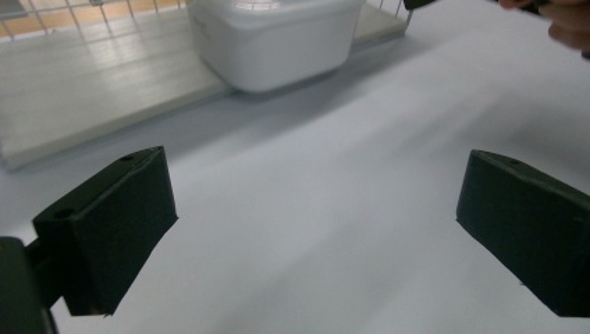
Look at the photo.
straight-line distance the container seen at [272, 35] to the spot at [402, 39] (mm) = 219
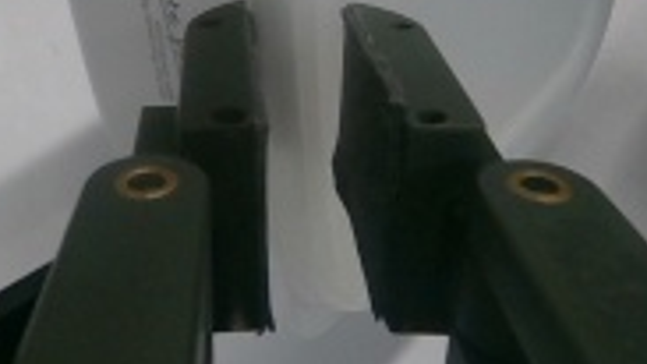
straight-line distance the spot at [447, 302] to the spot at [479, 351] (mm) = 9
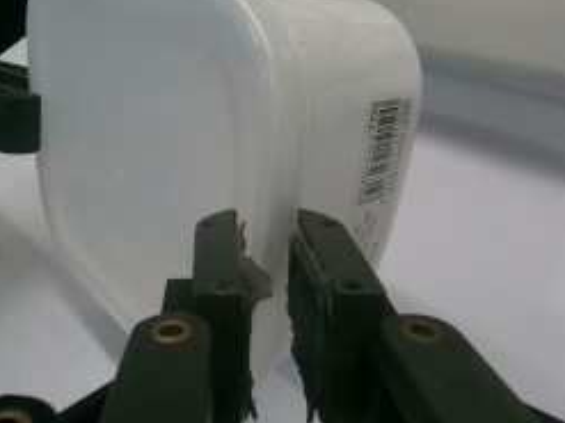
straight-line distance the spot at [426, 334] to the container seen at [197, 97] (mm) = 85
